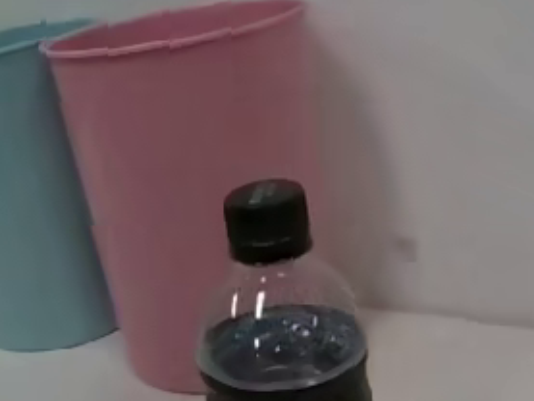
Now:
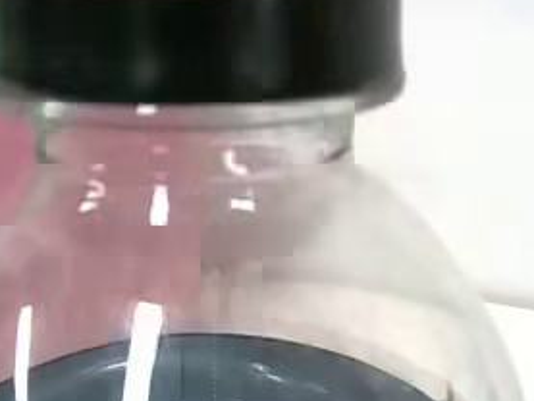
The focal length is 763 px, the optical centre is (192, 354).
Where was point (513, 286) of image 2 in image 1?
[533, 316]
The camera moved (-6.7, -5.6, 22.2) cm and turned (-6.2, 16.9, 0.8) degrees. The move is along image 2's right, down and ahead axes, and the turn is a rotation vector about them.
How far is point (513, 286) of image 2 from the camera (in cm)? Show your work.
Same point in image 1: (533, 316)
Lens distortion: small
Without the rotation = (533, 316) rotated by (6.2, -16.9, -0.8) degrees = (289, 235)
Shift in x = 289 - 513 = -224 px
Pixels from centre = 289 - 192 = 97 px
Depth = (focal length · move right - pixels from centre · move ahead) / shift = (763 · (-6.7) - 97 · 22.2) / (-224) = (-5112.1 - 2153.4) / (-224) = -7265.5 / (-224) = 32.4 cm
